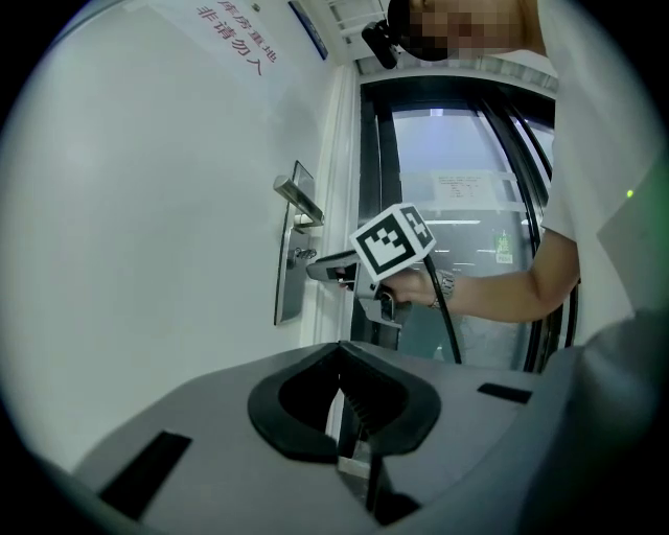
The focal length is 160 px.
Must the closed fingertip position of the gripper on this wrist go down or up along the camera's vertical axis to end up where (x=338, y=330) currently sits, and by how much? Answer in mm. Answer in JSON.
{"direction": "down", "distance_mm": 115}

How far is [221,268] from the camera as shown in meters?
0.17

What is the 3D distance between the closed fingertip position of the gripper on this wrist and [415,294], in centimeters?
14.9

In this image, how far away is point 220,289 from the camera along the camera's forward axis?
17.1cm

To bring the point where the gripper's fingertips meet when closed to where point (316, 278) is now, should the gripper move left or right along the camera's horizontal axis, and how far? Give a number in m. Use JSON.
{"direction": "left", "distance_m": 0.040}

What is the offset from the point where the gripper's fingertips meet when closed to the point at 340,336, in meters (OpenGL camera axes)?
(0.006, -0.139, -0.299)

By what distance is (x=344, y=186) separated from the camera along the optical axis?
0.43 metres

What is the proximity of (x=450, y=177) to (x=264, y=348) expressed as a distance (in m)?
0.99

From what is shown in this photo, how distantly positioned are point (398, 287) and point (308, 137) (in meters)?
0.40

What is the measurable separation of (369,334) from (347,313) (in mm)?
200

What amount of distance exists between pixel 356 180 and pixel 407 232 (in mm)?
540

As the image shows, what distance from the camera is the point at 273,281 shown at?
0.26 m

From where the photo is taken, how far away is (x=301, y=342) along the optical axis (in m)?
0.33

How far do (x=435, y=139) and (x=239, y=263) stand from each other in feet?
3.67

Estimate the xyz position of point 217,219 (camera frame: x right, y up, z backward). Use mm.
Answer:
(-143, 57, -164)

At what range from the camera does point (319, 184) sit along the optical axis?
374 mm

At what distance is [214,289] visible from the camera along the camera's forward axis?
0.539 ft

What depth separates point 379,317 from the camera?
22.4 cm

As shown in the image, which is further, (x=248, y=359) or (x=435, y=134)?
(x=435, y=134)

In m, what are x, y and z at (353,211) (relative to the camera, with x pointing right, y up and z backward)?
(0.065, 0.191, -0.528)

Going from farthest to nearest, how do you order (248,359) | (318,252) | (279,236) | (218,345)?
(318,252), (279,236), (248,359), (218,345)

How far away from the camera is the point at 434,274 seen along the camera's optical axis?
180 millimetres

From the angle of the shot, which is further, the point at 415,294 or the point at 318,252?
the point at 318,252

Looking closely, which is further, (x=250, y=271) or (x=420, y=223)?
(x=250, y=271)

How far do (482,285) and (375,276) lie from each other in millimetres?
167

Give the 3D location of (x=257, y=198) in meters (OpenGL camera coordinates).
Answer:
(-0.119, 0.106, -0.219)

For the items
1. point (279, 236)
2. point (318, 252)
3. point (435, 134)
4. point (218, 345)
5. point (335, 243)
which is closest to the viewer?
point (218, 345)
